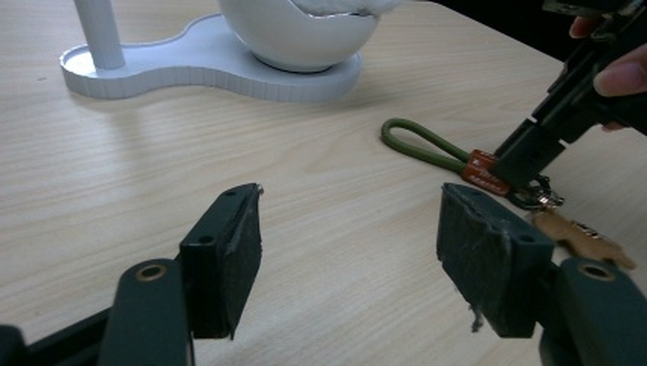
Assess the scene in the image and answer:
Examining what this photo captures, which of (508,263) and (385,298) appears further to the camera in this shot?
(385,298)

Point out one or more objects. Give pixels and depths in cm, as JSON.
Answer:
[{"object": "brown leather collar", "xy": [482, 166], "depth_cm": 23.1}, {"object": "tan leather tag", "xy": [585, 237], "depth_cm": 20.4}, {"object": "white stand", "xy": [197, 69], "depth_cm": 25.3}]

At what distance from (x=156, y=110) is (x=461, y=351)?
9.05 inches

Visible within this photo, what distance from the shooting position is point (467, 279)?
0.084m

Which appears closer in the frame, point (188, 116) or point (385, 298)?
point (385, 298)

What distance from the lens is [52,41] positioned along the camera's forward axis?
267mm

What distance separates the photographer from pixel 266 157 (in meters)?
0.213

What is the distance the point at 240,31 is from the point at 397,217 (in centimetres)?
17.9

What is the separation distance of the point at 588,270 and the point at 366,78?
0.964ft

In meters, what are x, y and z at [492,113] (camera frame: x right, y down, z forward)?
(0.170, -0.068, 0.328)

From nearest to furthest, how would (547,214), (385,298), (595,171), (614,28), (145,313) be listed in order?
(145,313) → (385,298) → (614,28) → (547,214) → (595,171)

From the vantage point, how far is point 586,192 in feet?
0.846

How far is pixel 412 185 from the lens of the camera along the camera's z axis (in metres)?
0.223

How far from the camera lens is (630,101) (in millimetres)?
164

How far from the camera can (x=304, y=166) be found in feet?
0.702

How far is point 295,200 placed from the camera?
0.627ft

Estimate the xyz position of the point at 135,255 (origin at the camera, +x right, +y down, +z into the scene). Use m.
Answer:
(-0.083, 0.033, 0.146)

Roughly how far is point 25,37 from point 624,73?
0.403 meters
